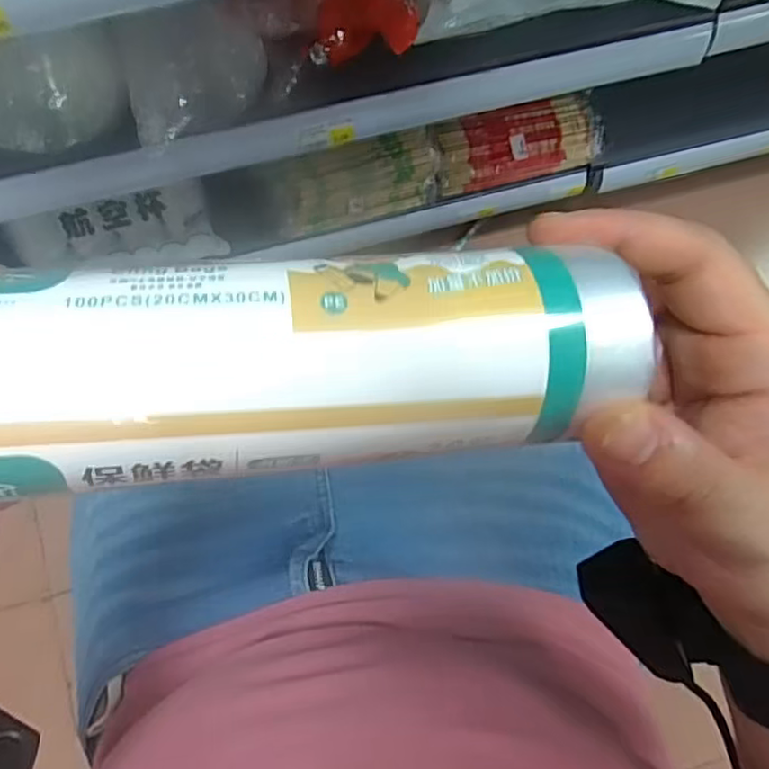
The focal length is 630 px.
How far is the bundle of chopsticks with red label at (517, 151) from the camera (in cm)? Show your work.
Endpoints: (437, 161), (601, 123)
Real size ≈ 24.7 cm
Size in pixels = sqrt((601 - 437)^2 + (161 - 123)^2) = 168 px
Distance from the camera = focal length * real size / size in pixels = 630 * 24.7 / 168 = 92.6 cm
